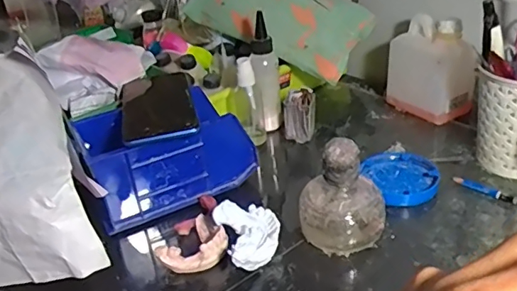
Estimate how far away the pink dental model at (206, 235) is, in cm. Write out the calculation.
Endpoints: (168, 268), (223, 226)
Real span ~ 6.4 cm
Apparent span = sqrt((223 - 168)**2 + (268 - 226)**2) = 69 px
Focal length ~ 520 px
Distance from the camera = focal length * real span / apparent span = 520 * 6.4 / 69 = 48.2 cm
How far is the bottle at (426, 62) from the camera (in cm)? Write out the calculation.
Endpoints: (429, 15), (429, 122)
Real span ~ 13.5 cm
Apparent span = 122 - 15 = 107 px
Distance from the camera = focal length * real span / apparent span = 520 * 13.5 / 107 = 65.6 cm
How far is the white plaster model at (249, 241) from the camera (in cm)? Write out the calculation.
Endpoints: (252, 203), (252, 271)
Real span ~ 6.1 cm
Apparent span = 271 - 203 = 68 px
Distance from the camera = focal length * real span / apparent span = 520 * 6.1 / 68 = 46.6 cm
